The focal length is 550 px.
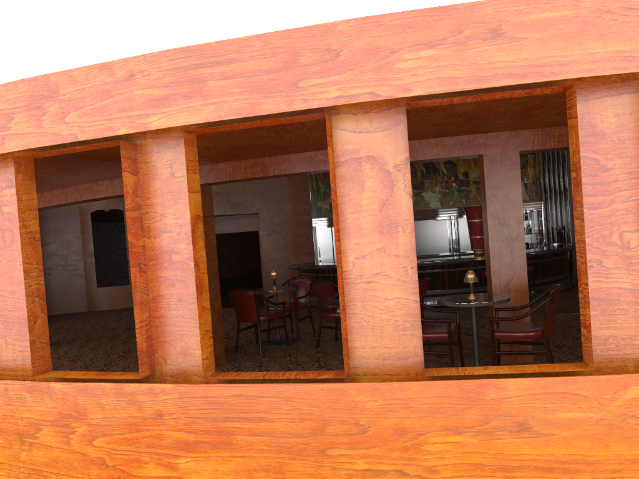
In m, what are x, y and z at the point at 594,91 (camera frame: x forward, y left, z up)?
(2.90, -1.44, 0.82)

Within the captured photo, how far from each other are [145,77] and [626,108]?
2622 millimetres

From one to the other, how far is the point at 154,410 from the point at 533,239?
1384 centimetres

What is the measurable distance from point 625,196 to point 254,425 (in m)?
2.34

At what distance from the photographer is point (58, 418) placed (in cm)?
347

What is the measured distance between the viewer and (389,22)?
2.82 meters

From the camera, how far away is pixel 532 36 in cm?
272

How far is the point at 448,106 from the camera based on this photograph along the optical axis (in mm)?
3987

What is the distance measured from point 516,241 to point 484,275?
20.8 feet

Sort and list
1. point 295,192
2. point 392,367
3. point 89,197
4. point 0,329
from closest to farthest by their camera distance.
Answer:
1. point 392,367
2. point 0,329
3. point 89,197
4. point 295,192

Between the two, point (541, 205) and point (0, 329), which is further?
point (541, 205)

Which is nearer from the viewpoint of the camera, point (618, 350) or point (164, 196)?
point (618, 350)

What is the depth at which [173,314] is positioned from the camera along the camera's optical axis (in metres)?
3.42

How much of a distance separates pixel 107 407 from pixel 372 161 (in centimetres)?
216

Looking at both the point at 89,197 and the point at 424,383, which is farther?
the point at 89,197

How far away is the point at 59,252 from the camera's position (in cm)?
1273

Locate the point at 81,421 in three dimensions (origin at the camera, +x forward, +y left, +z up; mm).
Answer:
(3411, 1467, -1074)

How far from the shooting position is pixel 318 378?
3.20 meters

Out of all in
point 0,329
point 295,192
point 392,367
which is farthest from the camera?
point 295,192

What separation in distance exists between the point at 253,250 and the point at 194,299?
81.3 feet

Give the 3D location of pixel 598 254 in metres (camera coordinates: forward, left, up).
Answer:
(2.92, -1.47, -0.04)

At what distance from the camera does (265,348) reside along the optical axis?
700 cm

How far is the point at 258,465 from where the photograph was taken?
308 centimetres
